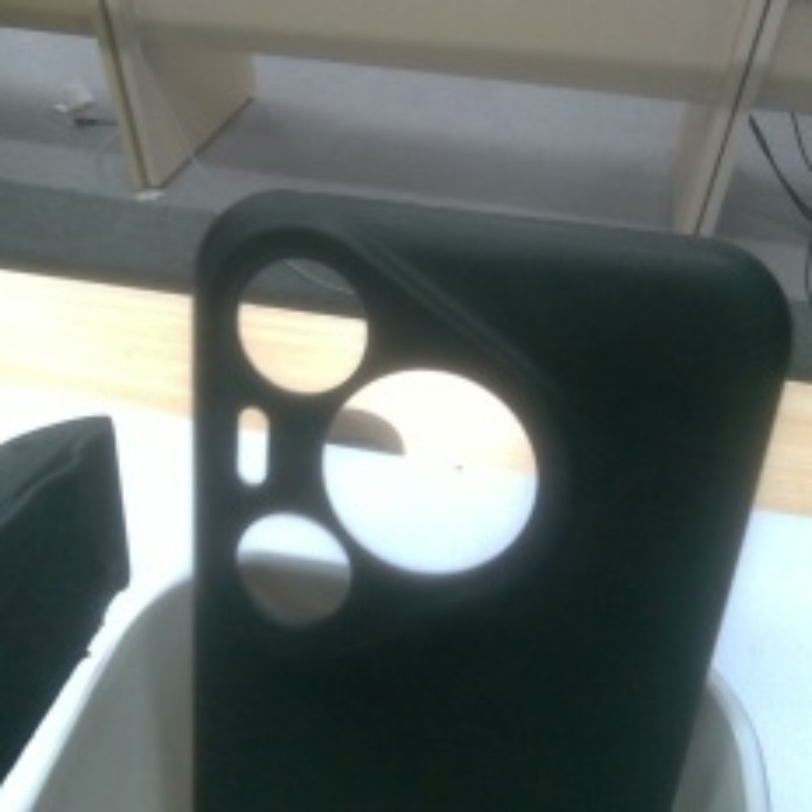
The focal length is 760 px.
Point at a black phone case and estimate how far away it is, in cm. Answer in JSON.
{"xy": [649, 551], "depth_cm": 10.0}
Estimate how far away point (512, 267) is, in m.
0.093
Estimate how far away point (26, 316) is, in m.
0.357
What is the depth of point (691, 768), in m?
0.114
